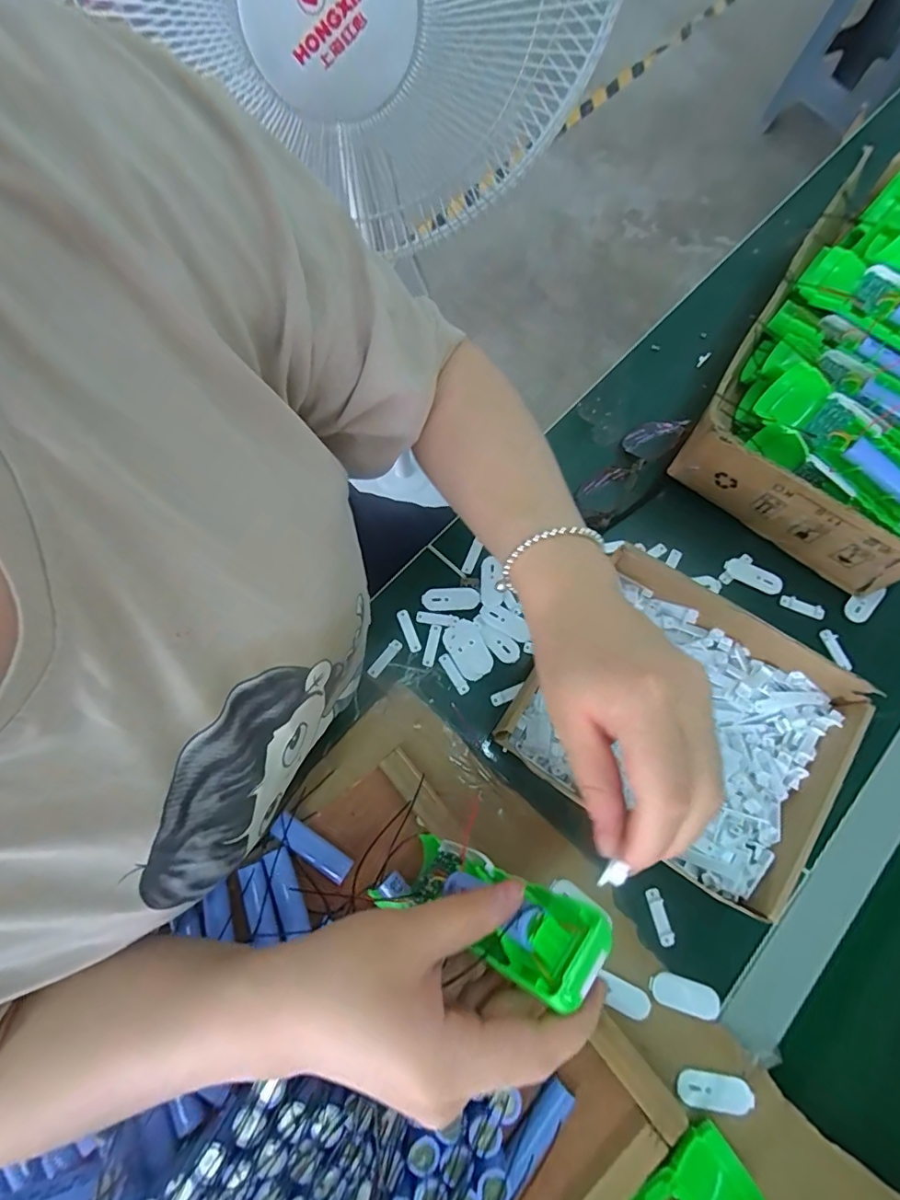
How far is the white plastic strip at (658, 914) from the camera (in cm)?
38.7
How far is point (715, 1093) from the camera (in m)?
0.349
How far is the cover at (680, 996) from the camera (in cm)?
36.8
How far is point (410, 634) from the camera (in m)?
0.450
